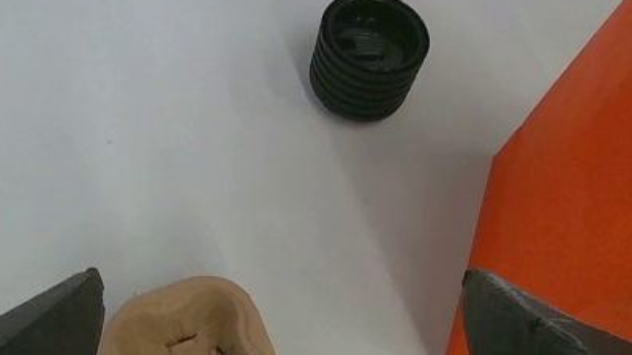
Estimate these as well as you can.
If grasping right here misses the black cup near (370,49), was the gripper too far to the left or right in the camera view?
Left
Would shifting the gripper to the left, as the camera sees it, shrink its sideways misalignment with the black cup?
No
